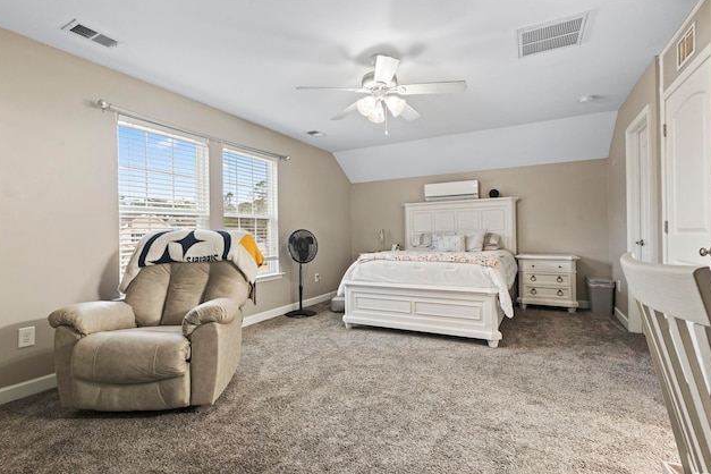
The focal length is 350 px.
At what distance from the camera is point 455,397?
7.34 feet

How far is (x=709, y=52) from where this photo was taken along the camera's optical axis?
77.2 inches

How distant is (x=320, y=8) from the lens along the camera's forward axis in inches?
83.6

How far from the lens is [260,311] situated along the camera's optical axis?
4.28m

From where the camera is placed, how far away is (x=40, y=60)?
247 centimetres

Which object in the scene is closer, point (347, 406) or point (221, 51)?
point (347, 406)

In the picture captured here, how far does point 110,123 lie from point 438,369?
3.34 meters

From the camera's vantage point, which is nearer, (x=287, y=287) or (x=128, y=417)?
(x=128, y=417)

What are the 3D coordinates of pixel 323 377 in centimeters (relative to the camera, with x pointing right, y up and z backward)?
(-24, -105, -260)

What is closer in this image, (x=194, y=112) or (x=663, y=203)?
(x=663, y=203)

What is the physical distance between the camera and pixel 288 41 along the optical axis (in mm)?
2482

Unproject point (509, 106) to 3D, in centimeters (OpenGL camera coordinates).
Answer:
(171, 146, -384)

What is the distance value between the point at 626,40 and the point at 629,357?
2.45 metres

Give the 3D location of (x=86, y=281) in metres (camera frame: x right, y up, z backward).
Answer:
(-2.11, -0.35, -2.71)

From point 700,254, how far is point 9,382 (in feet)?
14.5

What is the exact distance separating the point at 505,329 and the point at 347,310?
5.72 feet

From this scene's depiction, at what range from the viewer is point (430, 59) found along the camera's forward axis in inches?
109

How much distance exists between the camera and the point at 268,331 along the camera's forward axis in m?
3.82

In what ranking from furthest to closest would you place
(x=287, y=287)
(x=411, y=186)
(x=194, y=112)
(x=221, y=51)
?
(x=411, y=186) → (x=287, y=287) → (x=194, y=112) → (x=221, y=51)

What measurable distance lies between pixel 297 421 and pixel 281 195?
10.6 feet

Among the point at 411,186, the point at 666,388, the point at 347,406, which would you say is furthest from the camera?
the point at 411,186

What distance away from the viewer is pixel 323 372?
106 inches

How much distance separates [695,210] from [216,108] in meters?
4.20
